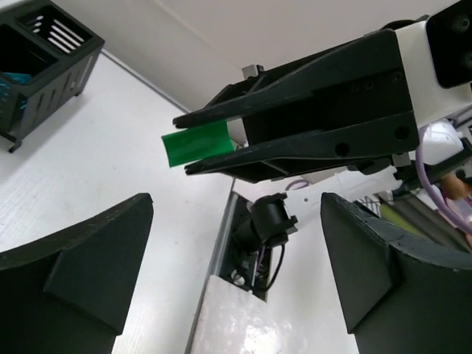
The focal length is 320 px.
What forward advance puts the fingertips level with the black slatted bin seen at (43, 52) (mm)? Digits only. 316
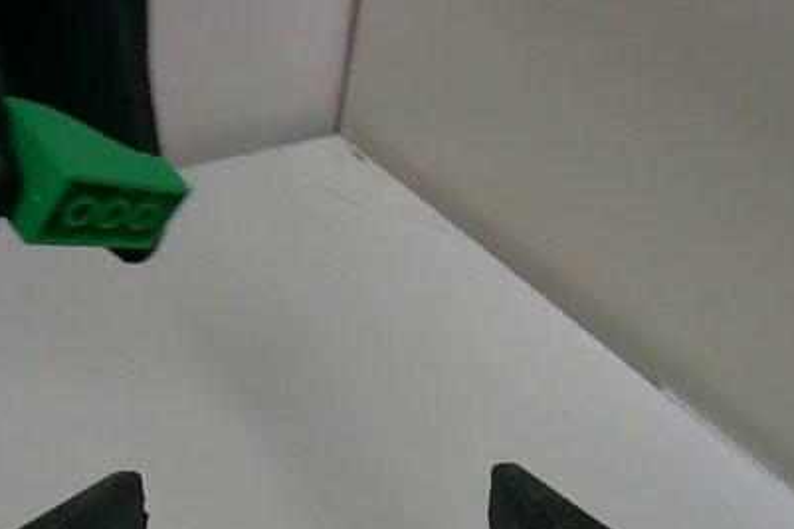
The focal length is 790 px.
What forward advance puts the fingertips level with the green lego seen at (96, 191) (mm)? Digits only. 34
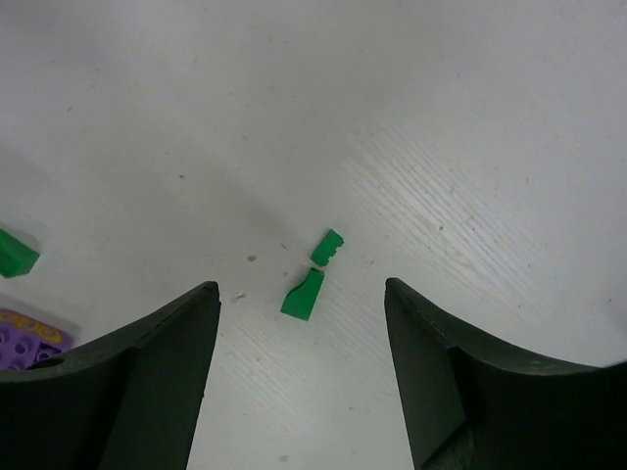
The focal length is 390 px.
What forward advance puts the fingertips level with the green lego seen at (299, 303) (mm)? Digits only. 44
